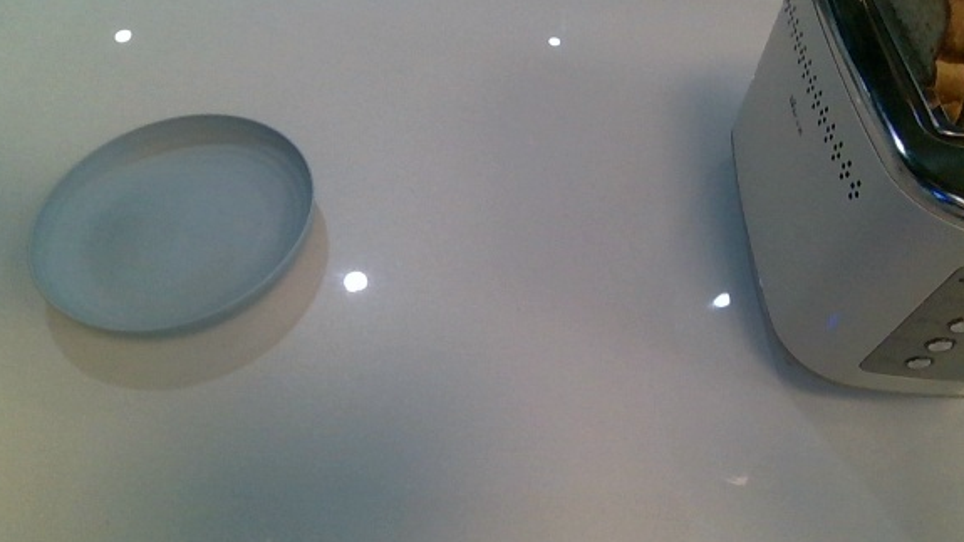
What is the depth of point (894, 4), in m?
0.364
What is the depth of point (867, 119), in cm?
32.5
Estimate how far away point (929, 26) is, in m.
0.330
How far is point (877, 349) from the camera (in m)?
0.363
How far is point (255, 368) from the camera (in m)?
0.432
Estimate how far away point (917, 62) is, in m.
0.335
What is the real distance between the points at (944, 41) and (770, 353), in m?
0.210
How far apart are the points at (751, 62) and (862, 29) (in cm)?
7.3
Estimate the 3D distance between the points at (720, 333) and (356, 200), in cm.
29.0
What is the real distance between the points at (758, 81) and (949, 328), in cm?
18.1
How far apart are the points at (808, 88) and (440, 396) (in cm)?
29.6
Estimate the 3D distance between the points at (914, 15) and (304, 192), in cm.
41.2
